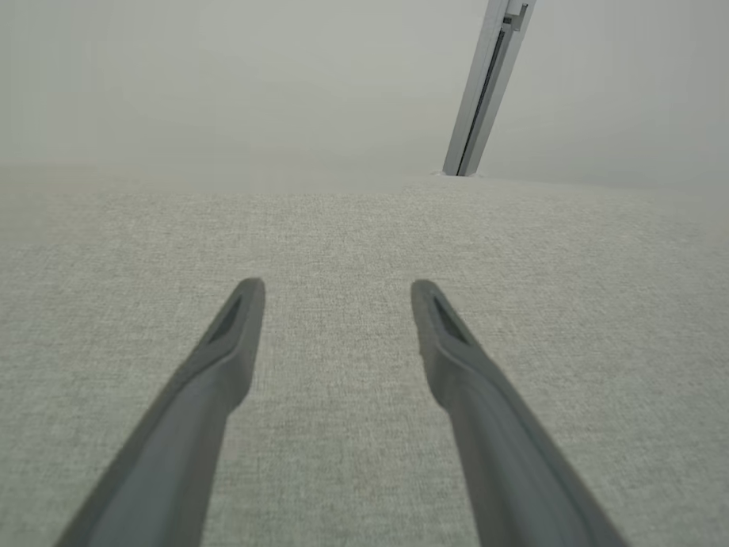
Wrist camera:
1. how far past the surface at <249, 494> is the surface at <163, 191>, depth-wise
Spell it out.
Sixteen centimetres.
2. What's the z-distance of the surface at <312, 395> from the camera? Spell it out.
Sixteen centimetres.
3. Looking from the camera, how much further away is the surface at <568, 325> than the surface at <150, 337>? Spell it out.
Four centimetres.
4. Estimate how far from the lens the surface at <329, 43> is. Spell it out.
Fifty-four centimetres.
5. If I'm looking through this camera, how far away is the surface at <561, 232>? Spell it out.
Twenty-nine centimetres.
